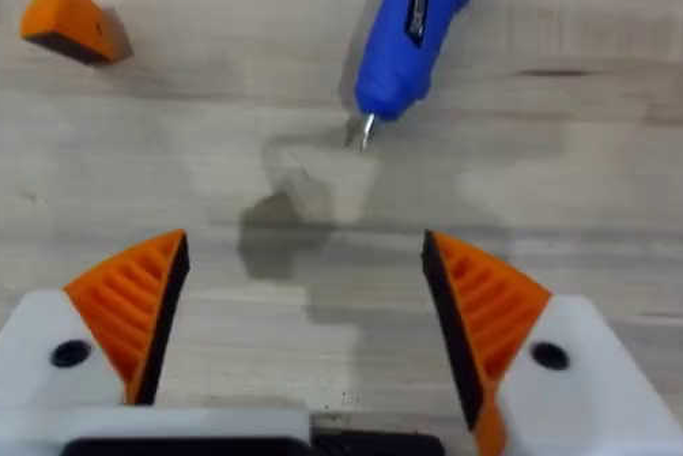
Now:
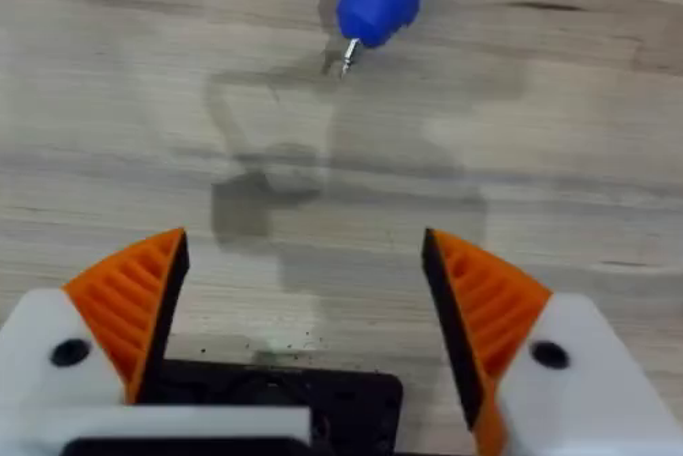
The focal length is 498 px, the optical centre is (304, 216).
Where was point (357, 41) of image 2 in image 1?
[374, 115]
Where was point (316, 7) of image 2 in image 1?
[336, 88]
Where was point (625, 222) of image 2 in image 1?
[659, 273]
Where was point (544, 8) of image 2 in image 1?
[554, 74]
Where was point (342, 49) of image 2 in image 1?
[361, 124]
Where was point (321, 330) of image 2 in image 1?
[358, 390]
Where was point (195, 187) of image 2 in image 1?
[233, 255]
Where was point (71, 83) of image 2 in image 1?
[121, 167]
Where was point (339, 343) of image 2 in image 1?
[377, 404]
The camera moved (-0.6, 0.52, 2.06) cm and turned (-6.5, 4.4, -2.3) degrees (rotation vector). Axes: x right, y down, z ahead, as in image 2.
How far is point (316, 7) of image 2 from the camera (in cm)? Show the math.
Same point in image 1: (336, 88)
Lens distortion: small
Without the rotation = (336, 88) rotated by (6.5, -4.4, 2.3) degrees = (305, 27)
Parallax in y = 27 − 7 = 20 px
Pixels from centre = 27 − 216 = -189 px
Depth = (focal length × move down − pixels from centre × move ahead) ÷ parallax = (498 × 0.52 − (-189) × 2.06) ÷ 20 = (258.96 − (-389.34)) ÷ 20 = 648.3 ÷ 20 = 32.4 cm
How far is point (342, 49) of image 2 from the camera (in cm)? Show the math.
Same point in image 1: (361, 124)
Lens distortion: small
Without the rotation = (361, 124) rotated by (6.5, -4.4, 2.3) degrees = (328, 66)
Parallax in y = 66 − 49 = 17 px
Pixels from centre = 66 − 216 = -150 px
Depth = (focal length × move down − pixels from centre × move ahead) ÷ parallax = (498 × 0.52 − (-150) × 2.06) ÷ 17 = (258.96 − (-309)) ÷ 17 = 567.96 ÷ 17 = 33.4 cm
